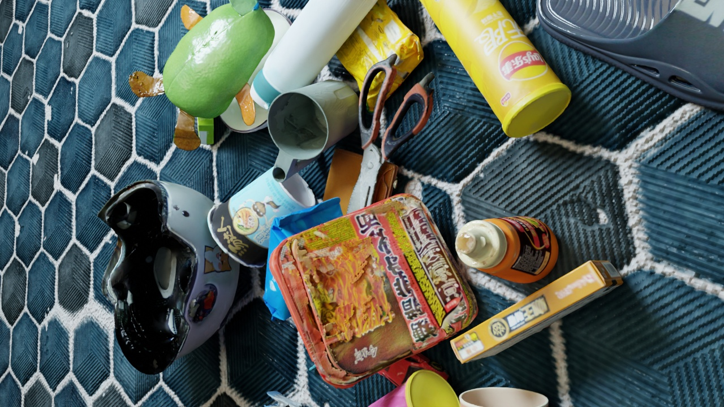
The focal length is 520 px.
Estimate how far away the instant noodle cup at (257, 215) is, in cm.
71.8
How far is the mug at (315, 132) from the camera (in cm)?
66.5
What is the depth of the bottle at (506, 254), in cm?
47.4
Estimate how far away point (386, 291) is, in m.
0.523
